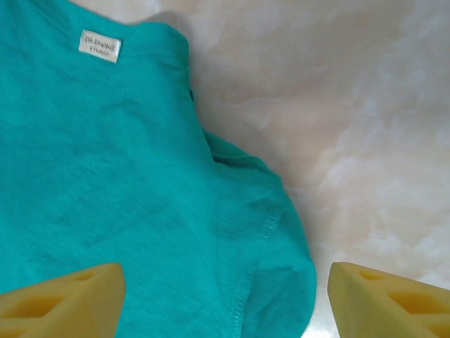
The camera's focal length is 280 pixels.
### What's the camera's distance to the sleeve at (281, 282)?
approx. 17.0 centimetres

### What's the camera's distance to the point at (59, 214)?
approx. 21.9 centimetres

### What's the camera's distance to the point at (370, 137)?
approx. 16.8 centimetres

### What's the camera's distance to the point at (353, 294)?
approx. 7.7 centimetres

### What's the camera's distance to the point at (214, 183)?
approx. 17.1 centimetres

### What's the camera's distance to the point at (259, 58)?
approx. 18.3 centimetres

